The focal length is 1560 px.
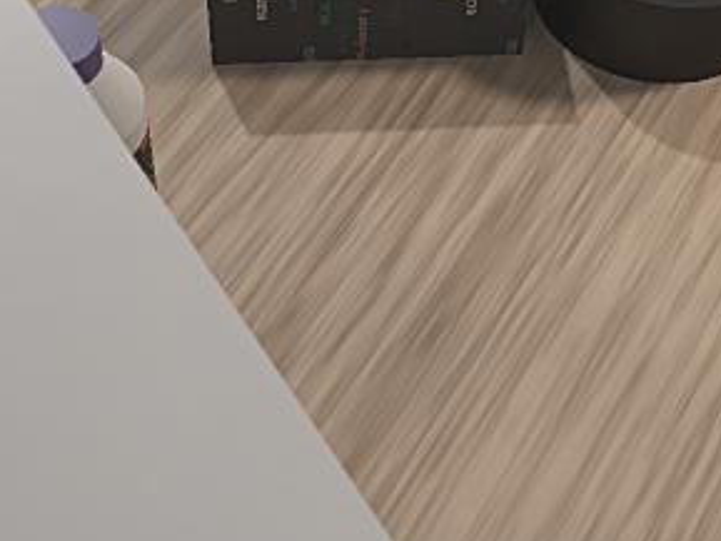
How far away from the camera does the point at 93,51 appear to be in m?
0.545

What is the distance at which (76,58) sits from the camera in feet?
1.778

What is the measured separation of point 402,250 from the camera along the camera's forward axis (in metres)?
0.640

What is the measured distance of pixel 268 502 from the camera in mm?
233

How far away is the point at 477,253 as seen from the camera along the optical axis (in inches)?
25.19

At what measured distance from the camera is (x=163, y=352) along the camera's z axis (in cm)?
24.8

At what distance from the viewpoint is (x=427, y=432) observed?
23.21 inches

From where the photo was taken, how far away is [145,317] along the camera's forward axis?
252mm
